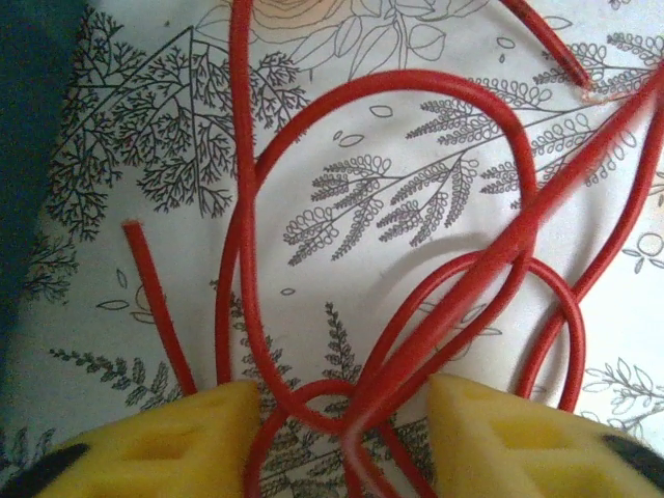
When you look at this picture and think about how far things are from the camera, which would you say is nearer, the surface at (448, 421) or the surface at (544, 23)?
The surface at (448, 421).
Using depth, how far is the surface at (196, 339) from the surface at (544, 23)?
11.3 centimetres.
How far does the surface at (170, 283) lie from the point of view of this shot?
9.8 centimetres.
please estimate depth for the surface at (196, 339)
9.7 centimetres.
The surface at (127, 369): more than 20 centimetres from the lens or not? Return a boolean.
False
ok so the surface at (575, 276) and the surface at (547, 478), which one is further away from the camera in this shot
The surface at (575, 276).
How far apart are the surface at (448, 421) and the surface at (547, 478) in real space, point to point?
1.7 centimetres.
